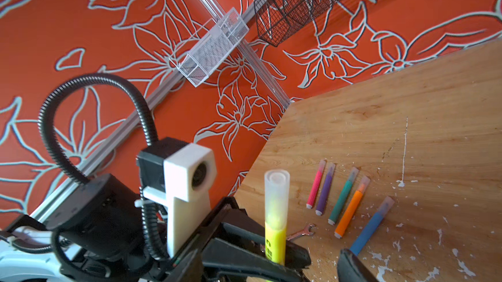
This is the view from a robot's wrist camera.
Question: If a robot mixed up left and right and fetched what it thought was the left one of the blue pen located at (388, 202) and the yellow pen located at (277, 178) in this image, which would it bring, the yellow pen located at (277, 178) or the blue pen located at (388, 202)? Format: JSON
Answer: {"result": "the blue pen"}

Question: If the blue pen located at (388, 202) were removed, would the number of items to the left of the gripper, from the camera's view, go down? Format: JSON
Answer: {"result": "no"}

